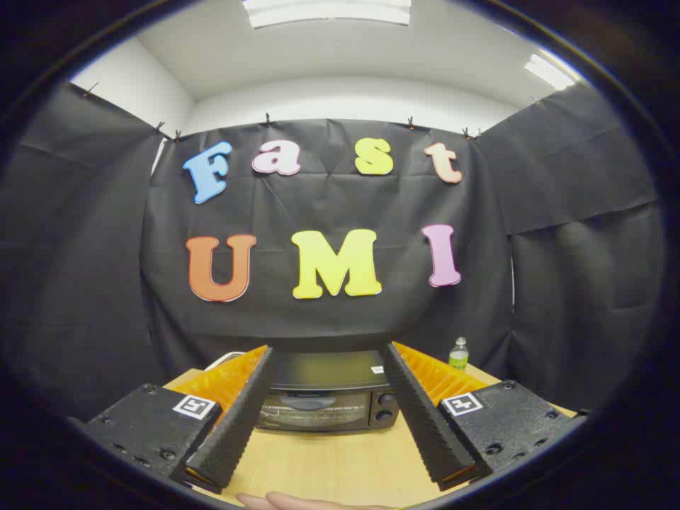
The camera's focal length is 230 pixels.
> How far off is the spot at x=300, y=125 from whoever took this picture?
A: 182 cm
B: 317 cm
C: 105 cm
C: 105 cm
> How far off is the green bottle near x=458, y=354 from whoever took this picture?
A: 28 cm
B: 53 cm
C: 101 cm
B: 53 cm
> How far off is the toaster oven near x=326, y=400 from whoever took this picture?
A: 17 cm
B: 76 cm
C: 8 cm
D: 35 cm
D: 35 cm
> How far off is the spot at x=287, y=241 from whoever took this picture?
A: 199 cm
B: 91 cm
B: 91 cm
